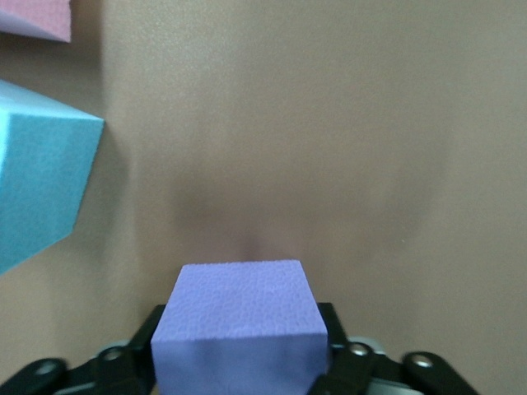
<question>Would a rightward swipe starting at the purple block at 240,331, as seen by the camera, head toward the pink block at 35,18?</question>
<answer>No</answer>
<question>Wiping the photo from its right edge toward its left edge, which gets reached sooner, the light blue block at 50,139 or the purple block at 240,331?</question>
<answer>The purple block</answer>
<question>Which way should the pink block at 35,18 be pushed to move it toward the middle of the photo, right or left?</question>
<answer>Right</answer>
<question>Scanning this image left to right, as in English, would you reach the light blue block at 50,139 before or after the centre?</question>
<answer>Before</answer>
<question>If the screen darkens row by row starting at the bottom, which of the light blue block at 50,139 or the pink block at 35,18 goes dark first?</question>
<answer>The light blue block</answer>
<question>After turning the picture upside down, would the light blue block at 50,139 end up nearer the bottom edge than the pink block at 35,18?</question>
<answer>No</answer>
